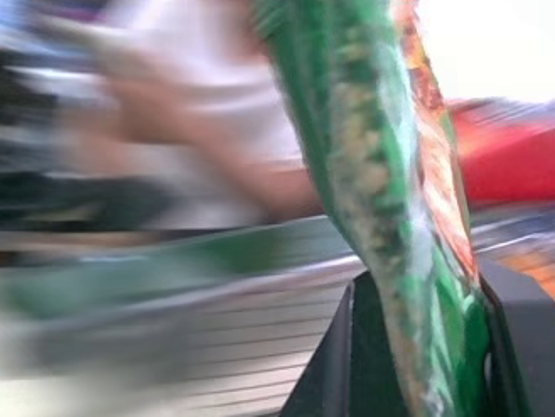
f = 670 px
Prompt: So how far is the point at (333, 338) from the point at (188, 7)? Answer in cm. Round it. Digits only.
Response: 89

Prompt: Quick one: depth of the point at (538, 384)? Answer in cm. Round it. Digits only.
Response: 6

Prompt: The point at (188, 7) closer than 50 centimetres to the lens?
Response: No

